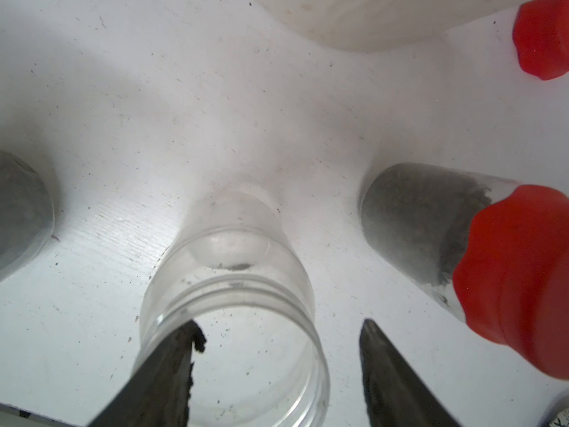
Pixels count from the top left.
Q: Relative to my gripper, is the red lid @ (558, 274) on the left or the right?
A: right
Q: Estimate the distance between the camera and the red lid @ (558, 274). Use inches. Digits only.
A: 3.8
Q: Along the gripper frame's vertical axis, how far is the red lid @ (558, 274) from where the gripper points in inches? Digits only. Count up as positive.
A: 0.7
